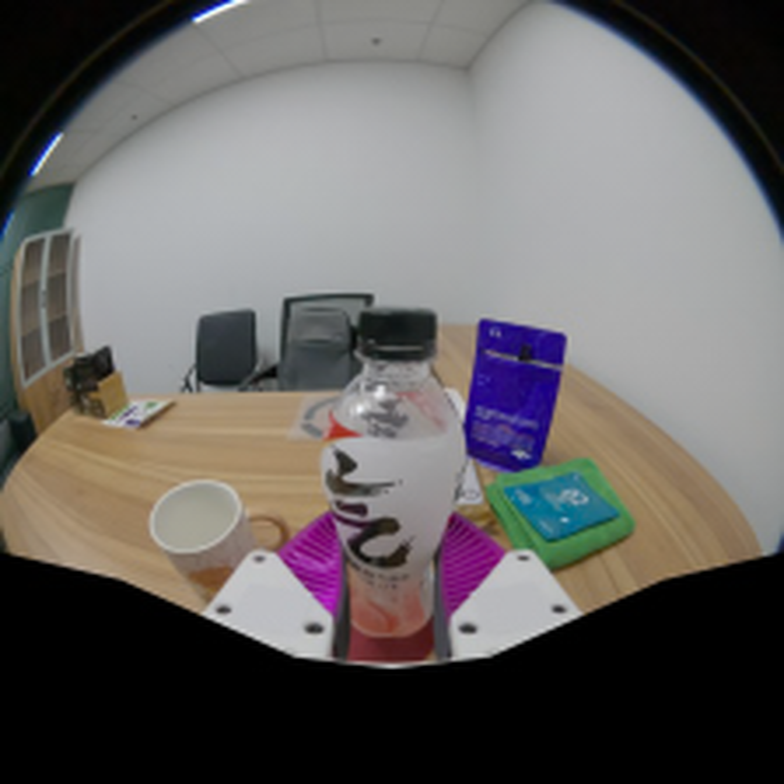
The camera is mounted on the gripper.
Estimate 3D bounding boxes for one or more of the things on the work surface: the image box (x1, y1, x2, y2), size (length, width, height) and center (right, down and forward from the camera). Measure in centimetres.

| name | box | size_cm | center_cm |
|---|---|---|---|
| green cloth | [486, 458, 634, 570] | [17.3, 9.9, 2.9] | [19.0, 14.6, 27.4] |

